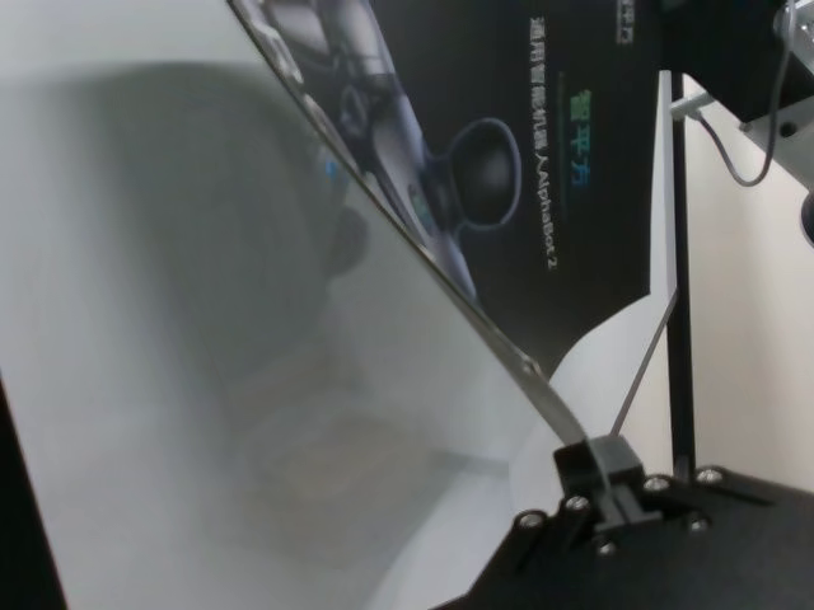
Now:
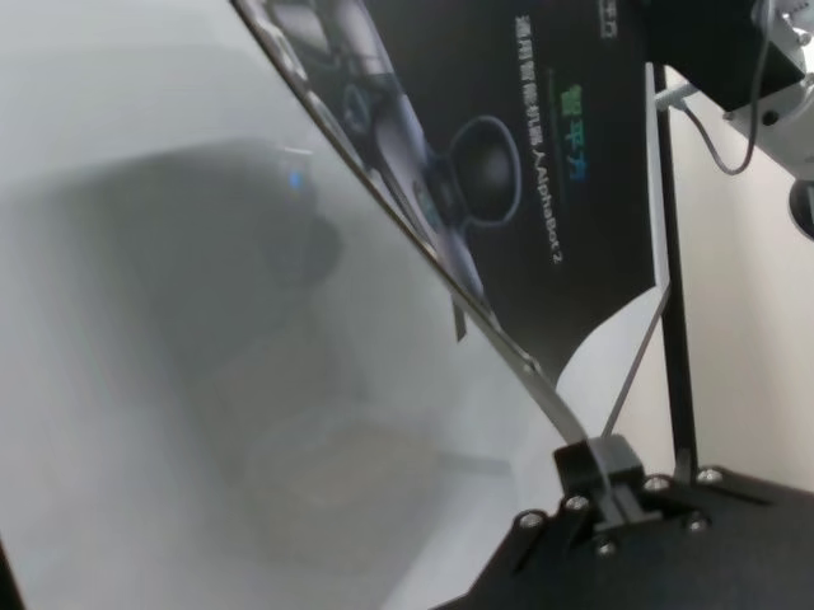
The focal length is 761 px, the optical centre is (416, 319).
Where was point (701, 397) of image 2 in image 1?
[702, 407]
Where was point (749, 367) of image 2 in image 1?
[752, 380]
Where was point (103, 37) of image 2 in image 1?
out of view
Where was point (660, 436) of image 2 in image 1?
[660, 445]
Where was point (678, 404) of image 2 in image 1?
[679, 414]
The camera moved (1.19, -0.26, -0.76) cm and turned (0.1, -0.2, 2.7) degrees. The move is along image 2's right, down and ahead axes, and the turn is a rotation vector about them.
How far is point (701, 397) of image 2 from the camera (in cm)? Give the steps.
Same point in image 1: (702, 407)
Lens distortion: small
Corrected for the turn = (702, 407) rotated by (-0.1, 0.2, -2.7) degrees = (709, 395)
Parallax in x = 709 - 701 = 8 px, too small to triangulate
Depth by eye ≈ 144.1 cm
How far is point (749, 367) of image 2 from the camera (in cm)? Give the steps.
Same point in image 1: (752, 380)
Lens distortion: small
Corrected for the turn = (752, 380) rotated by (-0.1, 0.2, -2.7) degrees = (758, 365)
Parallax in x = 758 - 749 = 9 px, too small to triangulate
Depth by eye ≈ 140.3 cm
